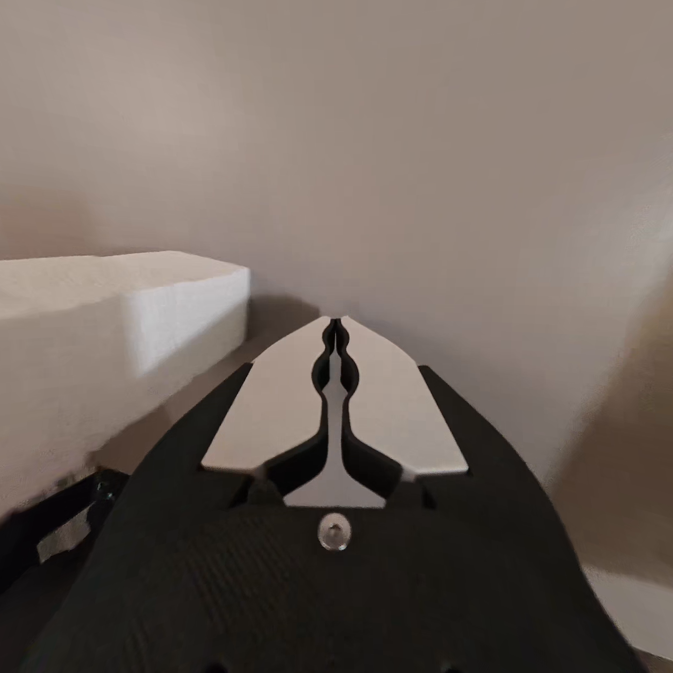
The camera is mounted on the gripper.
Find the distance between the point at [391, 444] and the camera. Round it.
0.07 m, roughly.
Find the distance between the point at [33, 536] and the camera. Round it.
0.30 m, roughly.
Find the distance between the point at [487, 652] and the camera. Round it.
0.04 m, roughly.
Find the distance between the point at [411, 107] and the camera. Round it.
0.12 m, roughly.
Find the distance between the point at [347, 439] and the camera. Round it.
0.07 m, roughly.
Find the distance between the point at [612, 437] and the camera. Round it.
0.15 m, roughly.
